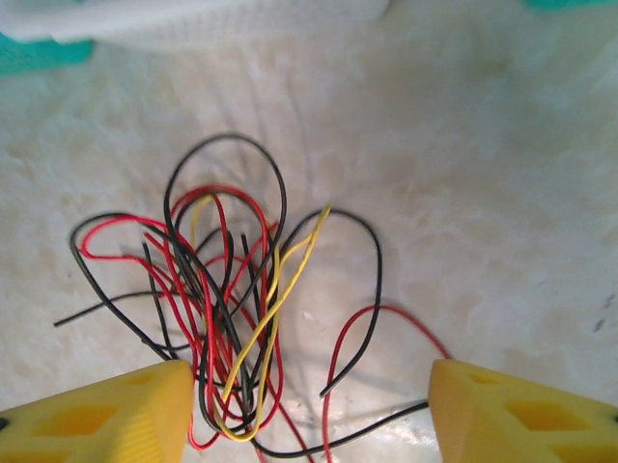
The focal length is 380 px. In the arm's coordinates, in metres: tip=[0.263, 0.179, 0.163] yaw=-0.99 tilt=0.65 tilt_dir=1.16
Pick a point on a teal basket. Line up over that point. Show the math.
Teal basket: at (42, 55)
Where the gripper would land: (404, 310)
Offset right in the picture ≈ -0.284 m
Offset up in the picture ≈ 0.204 m
Picture right, in the arm's axes = (cos(yaw), sin(yaw)) = (cos(-0.99), sin(-0.99)) = (0.549, -0.836)
Picture up, in the arm's axes = (-sin(yaw), cos(yaw)) = (0.836, 0.549)
Move = offset right × picture right + offset up × picture up = -0.284 × (0.549, -0.836) + 0.204 × (0.836, 0.549) = (0.015, 0.349) m
Target = tip + move = (0.263, 0.179) + (0.015, 0.349) = (0.278, 0.528) m
Length of the move = √(0.015² + 0.349²) = 0.349 m
Lined up already (within 0.02 m)? 0.349 ≥ 0.02, so no
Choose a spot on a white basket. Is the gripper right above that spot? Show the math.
White basket: at (153, 24)
Where the gripper would land: (404, 310)
Offset right in the picture ≈ -0.104 m
Offset up in the picture ≈ 0.148 m
Picture right, in the arm's axes = (cos(yaw), sin(yaw)) = (cos(-0.99), sin(-0.99)) = (0.549, -0.836)
Picture up, in the arm's axes = (-sin(yaw), cos(yaw)) = (0.836, 0.549)
Move = offset right × picture right + offset up × picture up = -0.104 × (0.549, -0.836) + 0.148 × (0.836, 0.549) = (0.067, 0.168) m
Target = tip + move = (0.263, 0.179) + (0.067, 0.168) = (0.330, 0.347) m
Length of the move = √(0.067² + 0.168²) = 0.181 m
Lined up (within 0.02 m)? 0.181 ≥ 0.02, so no
